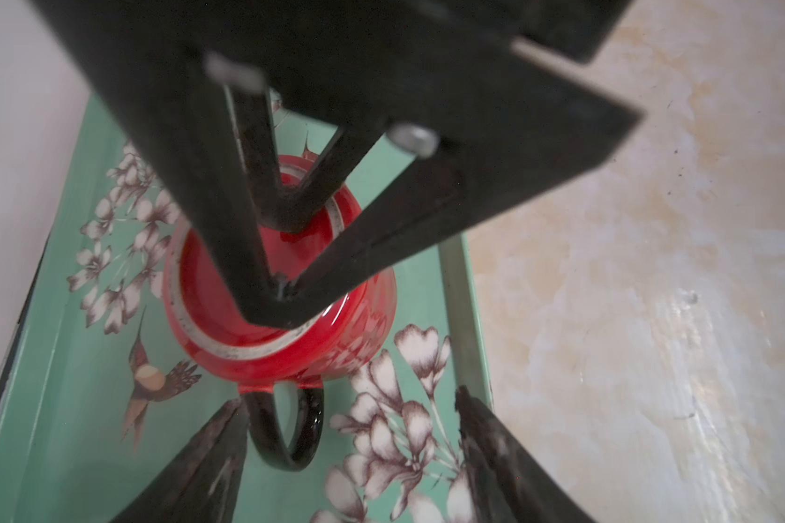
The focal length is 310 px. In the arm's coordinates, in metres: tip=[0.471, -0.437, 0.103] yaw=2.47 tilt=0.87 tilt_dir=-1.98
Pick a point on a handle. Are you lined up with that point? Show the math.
Handle: at (264, 411)
Where the gripper would land if lowered straight down: (390, 399)
Offset right in the image ≈ -0.030 m
Offset up in the image ≈ 0.002 m
Image right, in the arm's axes = (cos(yaw), sin(yaw)) = (cos(2.47), sin(2.47)) = (-0.783, 0.622)
Image up, in the arm's axes = (-sin(yaw), cos(yaw)) = (-0.622, -0.783)
Move = offset right × image right + offset up × image up = -0.030 × (-0.783, 0.622) + 0.002 × (-0.622, -0.783) = (0.022, -0.020) m
Target = tip + move = (0.471, -0.437) + (0.022, -0.020) = (0.493, -0.457) m
Length of the move = √(0.022² + (-0.020)²) = 0.030 m
Lined up (within 0.02 m)? 0.030 ≥ 0.02, so no
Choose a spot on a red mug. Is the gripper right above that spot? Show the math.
Red mug: at (257, 356)
Where the gripper would land if lowered straight down: (390, 399)
Offset right in the image ≈ -0.026 m
Offset up in the image ≈ 0.017 m
Image right, in the arm's axes = (cos(yaw), sin(yaw)) = (cos(2.47), sin(2.47)) = (-0.783, 0.622)
Image up, in the arm's axes = (-sin(yaw), cos(yaw)) = (-0.622, -0.783)
Move = offset right × image right + offset up × image up = -0.026 × (-0.783, 0.622) + 0.017 × (-0.622, -0.783) = (0.010, -0.029) m
Target = tip + move = (0.471, -0.437) + (0.010, -0.029) = (0.481, -0.466) m
Length of the move = √(0.010² + (-0.029)²) = 0.031 m
Lined up (within 0.02 m)? 0.031 ≥ 0.02, so no
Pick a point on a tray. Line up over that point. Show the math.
Tray: at (67, 467)
Where the gripper would land if lowered straight down: (390, 399)
Offset right in the image ≈ -0.210 m
Offset up in the image ≈ -0.041 m
Image right, in the arm's axes = (cos(yaw), sin(yaw)) = (cos(2.47), sin(2.47)) = (-0.783, 0.622)
Image up, in the arm's axes = (-sin(yaw), cos(yaw)) = (-0.622, -0.783)
Move = offset right × image right + offset up × image up = -0.210 × (-0.783, 0.622) + (-0.041) × (-0.622, -0.783) = (0.190, -0.099) m
Target = tip + move = (0.471, -0.437) + (0.190, -0.099) = (0.661, -0.536) m
Length of the move = √(0.190² + (-0.099)²) = 0.214 m
Lined up before the move (within 0.02 m)? 0.214 ≥ 0.02, so no
